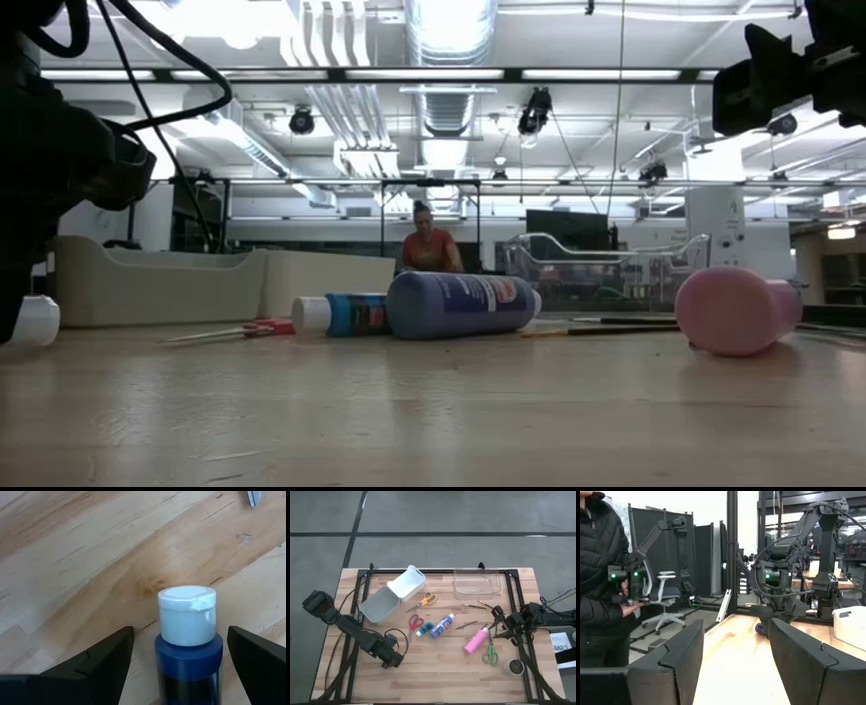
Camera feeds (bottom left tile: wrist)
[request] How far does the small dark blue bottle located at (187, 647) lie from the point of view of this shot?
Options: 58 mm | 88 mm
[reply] 88 mm
